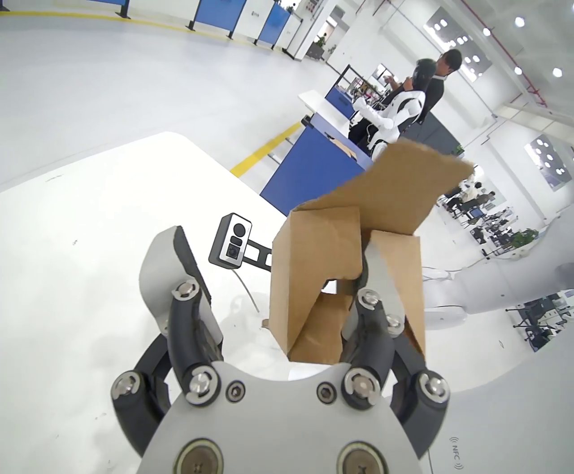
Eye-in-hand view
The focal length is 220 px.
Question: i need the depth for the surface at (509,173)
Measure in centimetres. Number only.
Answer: 488.8

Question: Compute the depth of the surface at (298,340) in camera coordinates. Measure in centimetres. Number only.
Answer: 11.6

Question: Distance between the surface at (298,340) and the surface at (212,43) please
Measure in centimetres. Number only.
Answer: 502.0

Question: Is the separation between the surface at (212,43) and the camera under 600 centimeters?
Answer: yes

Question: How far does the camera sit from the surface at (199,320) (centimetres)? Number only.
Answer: 8.0

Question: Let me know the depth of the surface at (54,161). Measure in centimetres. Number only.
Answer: 107.4

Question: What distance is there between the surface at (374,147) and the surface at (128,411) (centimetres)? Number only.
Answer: 262.2

